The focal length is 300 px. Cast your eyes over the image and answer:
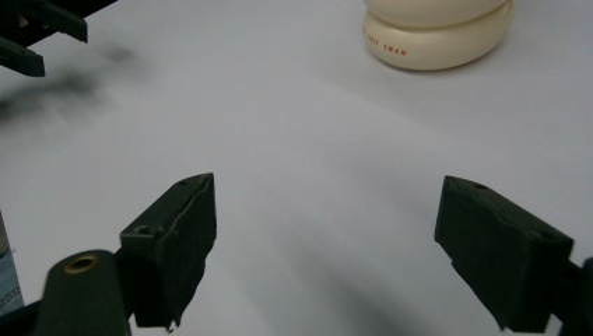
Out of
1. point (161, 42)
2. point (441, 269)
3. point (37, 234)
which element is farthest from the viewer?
point (161, 42)

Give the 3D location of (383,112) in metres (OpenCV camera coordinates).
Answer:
(0.059, -0.038, 0.202)

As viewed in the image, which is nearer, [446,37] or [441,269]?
[441,269]

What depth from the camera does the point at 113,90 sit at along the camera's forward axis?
318 millimetres

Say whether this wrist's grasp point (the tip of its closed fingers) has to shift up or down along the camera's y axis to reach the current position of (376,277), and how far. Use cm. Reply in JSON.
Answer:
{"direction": "down", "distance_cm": 4.2}

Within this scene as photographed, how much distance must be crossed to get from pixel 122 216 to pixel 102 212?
2.0cm

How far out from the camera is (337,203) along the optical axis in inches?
6.68

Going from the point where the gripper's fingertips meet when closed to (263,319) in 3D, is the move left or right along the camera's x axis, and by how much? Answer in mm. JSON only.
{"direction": "left", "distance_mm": 24}

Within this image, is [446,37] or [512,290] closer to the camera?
[512,290]

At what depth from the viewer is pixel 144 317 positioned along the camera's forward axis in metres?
0.067

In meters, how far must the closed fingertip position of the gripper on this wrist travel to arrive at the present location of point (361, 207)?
0.060

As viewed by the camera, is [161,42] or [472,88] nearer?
[472,88]

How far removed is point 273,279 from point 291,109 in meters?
0.125

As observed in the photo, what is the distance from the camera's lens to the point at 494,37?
19.2cm

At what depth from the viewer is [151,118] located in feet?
0.878

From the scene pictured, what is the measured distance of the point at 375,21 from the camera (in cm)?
21.2

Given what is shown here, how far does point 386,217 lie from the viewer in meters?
0.157

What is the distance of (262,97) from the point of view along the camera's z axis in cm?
24.6

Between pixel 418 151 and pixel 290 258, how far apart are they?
0.313 feet

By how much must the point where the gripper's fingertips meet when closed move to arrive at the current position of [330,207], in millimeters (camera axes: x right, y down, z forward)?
(11, 13, 57)

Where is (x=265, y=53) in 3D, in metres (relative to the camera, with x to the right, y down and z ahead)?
(-0.028, -0.109, 0.286)

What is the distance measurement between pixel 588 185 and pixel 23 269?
327mm

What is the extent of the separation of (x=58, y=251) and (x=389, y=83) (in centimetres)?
25.5

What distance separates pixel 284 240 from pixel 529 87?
0.175 m

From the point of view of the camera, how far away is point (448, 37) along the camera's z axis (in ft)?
0.620

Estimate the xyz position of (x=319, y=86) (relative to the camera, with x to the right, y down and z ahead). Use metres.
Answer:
(0.019, -0.064, 0.236)

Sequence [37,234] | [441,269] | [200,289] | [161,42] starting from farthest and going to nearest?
[161,42] → [37,234] → [200,289] → [441,269]
